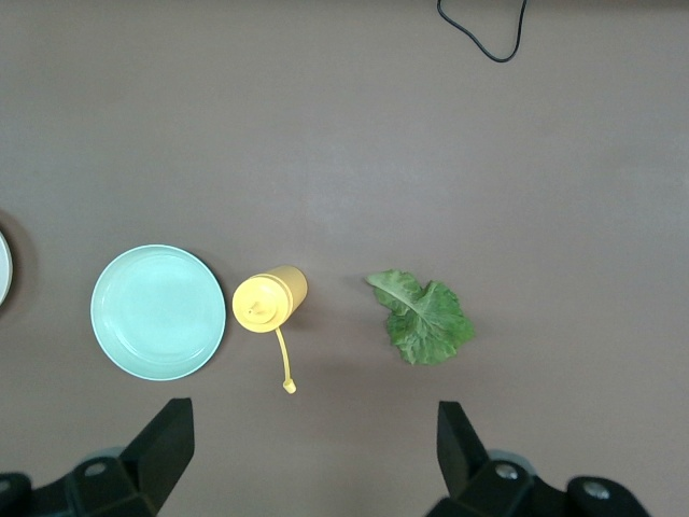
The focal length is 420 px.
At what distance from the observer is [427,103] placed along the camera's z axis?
599mm

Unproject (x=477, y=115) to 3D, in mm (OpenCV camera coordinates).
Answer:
(188, -208, 598)

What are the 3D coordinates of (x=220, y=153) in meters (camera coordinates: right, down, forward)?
(-0.187, -0.157, 0.610)

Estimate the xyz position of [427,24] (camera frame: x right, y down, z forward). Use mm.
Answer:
(116, -339, 594)

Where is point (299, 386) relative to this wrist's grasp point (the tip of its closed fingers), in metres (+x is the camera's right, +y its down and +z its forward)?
(-0.060, 0.128, 0.459)

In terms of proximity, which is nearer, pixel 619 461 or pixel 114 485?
pixel 114 485

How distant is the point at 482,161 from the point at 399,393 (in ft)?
1.188

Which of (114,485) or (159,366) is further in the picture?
(159,366)

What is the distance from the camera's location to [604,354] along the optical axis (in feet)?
1.995

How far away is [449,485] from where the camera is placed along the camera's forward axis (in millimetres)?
132

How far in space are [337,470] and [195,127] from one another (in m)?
0.553

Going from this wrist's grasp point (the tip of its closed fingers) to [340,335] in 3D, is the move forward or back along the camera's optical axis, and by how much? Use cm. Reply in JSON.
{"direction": "forward", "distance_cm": 45.4}

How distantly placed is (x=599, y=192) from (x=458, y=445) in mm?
601

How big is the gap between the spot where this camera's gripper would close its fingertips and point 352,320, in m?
0.454

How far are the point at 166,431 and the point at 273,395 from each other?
522 millimetres

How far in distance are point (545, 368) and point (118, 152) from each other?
0.708 meters

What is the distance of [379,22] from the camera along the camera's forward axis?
59.6 cm

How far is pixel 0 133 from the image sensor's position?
617 millimetres

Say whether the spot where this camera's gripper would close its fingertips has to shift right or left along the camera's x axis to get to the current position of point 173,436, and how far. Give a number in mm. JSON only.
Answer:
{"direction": "left", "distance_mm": 45}

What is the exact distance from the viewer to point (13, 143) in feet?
2.026

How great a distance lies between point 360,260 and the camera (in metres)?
0.612

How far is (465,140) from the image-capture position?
1.969 ft

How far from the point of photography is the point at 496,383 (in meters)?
0.615

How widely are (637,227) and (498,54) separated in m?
0.321
